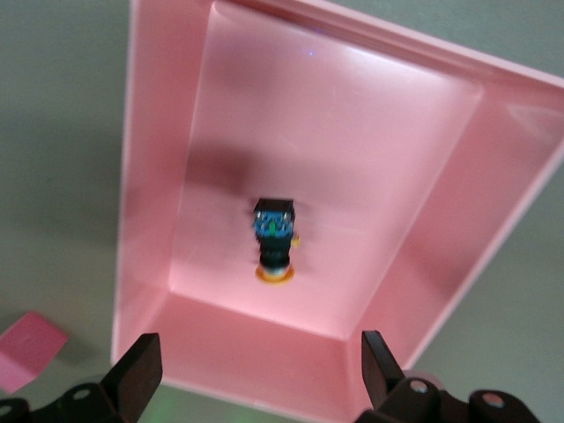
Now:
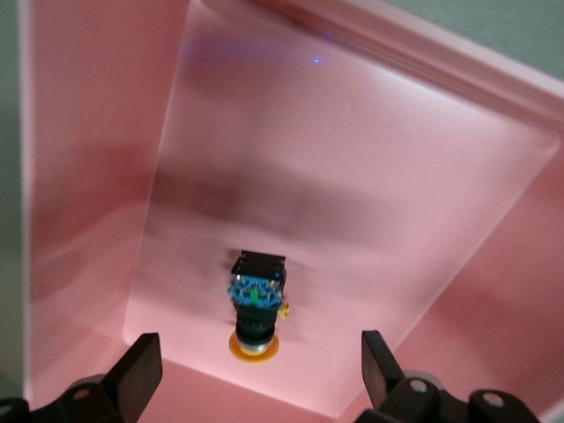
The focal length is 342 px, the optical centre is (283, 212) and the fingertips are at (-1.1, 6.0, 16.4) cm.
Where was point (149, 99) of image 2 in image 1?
[185, 93]
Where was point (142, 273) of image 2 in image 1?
[182, 227]
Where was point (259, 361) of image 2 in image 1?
[280, 283]
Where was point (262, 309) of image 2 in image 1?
[279, 239]
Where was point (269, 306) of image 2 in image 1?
[284, 236]
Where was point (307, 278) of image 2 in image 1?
[310, 217]
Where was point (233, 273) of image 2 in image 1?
[254, 212]
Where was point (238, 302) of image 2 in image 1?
[260, 235]
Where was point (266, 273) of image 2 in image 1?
[280, 209]
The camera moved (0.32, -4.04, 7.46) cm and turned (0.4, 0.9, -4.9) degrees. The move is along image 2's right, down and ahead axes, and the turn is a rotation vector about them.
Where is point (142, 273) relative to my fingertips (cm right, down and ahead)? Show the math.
Match in image 1: (182, 227)
Lens distortion: small
Without the rotation = (182, 227) rotated by (-0.4, -0.9, 4.9) degrees = (175, 221)
Disparity in y = 221 - 273 = -52 px
Pixels from centre = 221 - 212 = 9 px
Depth = (focal length * move down - pixels from centre * move ahead) / disparity = (342 * (-4.04) - 9 * 7.46) / (-52) = (-1381.68 - 67.14) / (-52) = -1448.82 / (-52) = 27.9 cm
Right of the camera = (x - centre x) * depth / focal length = (142 - 283) * 27.9 / 342 = -11.5 cm
Down from the camera = (y - centre y) * depth / focal length = (273 - 212) * 27.9 / 342 = 5.0 cm
Offset = (right, down, depth) - fingertips = (-11.5, 5.0, 27.9) - (-1.1, 6.0, 16.4) = (-10.4, -1.0, 11.5) cm
Between the fingers? no
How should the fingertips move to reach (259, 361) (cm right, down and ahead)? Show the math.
Match in image 1: (280, 283)
Lens distortion: small
Without the rotation = (280, 283) rotated by (-0.4, -0.9, 4.9) degrees = (268, 285)
Disparity in y = 285 - 361 = -76 px
Pixels from centre = 285 - 212 = 73 px
Depth = (focal length * move down - pixels from centre * move ahead) / disparity = (342 * (-4.04) - 73 * 7.46) / (-76) = (-1381.68 - 544.58) / (-76) = -1926.26 / (-76) = 25.3 cm
Right of the camera = (x - centre x) * depth / focal length = (259 - 283) * 25.3 / 342 = -1.8 cm
Down from the camera = (y - centre y) * depth / focal length = (361 - 212) * 25.3 / 342 = 11.0 cm
Offset = (right, down, depth) - fingertips = (-1.8, 11.0, 25.3) - (-1.1, 6.0, 16.4) = (-0.7, 5.0, 8.9) cm
Between the fingers? no
